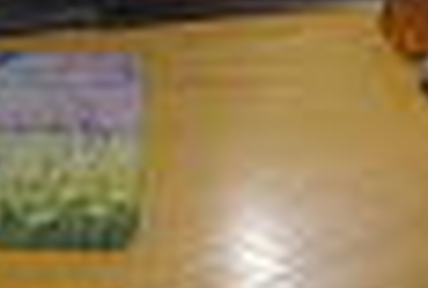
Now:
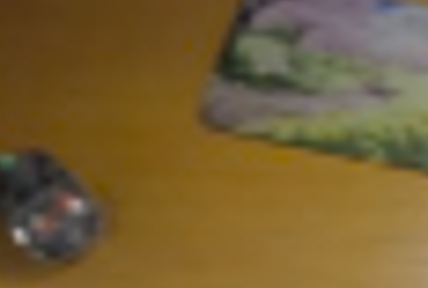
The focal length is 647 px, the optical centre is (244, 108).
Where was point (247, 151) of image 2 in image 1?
out of view
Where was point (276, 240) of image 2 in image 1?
out of view
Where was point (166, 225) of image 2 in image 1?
out of view
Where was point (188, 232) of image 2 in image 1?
out of view
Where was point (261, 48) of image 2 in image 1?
out of view
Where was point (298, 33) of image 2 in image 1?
out of view
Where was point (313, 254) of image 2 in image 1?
out of view
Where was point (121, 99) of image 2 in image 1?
out of view
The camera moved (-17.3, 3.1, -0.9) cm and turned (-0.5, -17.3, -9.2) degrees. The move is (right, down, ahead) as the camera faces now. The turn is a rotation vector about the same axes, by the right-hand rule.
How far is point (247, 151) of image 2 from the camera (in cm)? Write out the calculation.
Same point in image 1: out of view, so can't triangulate
Depth ≈ 47.9 cm
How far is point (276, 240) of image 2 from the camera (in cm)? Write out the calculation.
Same point in image 1: out of view, so can't triangulate
Depth ≈ 42.5 cm
